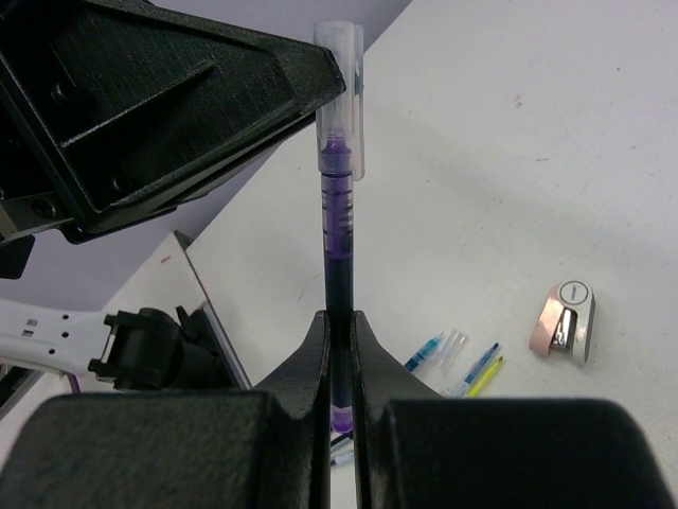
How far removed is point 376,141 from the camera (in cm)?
57.0

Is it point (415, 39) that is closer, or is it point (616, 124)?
point (616, 124)

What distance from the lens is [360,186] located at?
549 millimetres

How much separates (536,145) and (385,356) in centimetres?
41.6

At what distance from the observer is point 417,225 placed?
0.48 meters

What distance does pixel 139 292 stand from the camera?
70.2cm

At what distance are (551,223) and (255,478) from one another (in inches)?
16.43

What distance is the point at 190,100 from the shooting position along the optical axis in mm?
115

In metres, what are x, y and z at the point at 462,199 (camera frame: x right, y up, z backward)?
(0.127, 0.067, -0.459)

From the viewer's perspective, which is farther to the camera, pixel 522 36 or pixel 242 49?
pixel 522 36

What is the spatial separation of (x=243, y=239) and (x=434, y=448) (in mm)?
625

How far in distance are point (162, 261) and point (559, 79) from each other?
63.5 cm

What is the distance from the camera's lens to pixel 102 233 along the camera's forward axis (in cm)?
13.5

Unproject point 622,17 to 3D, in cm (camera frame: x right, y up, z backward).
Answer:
(30.1, 26.6, -45.1)

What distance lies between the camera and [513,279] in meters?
0.39

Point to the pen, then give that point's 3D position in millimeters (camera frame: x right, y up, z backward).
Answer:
(339, 212), at (-2, 14, -125)

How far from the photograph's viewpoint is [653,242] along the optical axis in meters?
0.34

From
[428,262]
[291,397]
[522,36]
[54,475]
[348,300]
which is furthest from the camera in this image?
[522,36]
